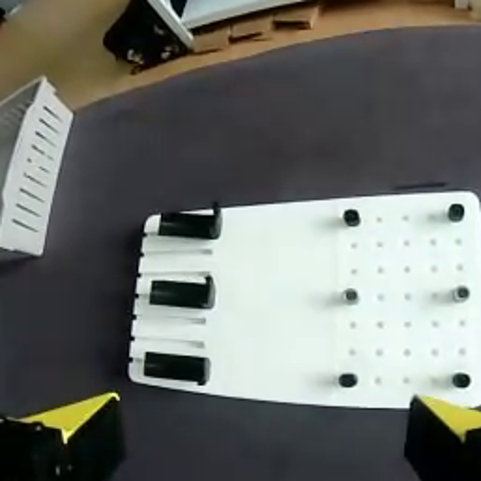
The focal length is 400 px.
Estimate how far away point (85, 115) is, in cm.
47.5
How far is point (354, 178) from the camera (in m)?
0.32
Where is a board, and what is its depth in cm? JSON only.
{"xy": [403, 298], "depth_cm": 27.5}
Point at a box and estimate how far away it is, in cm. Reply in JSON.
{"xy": [10, 176], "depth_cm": 37.6}
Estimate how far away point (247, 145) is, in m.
0.36
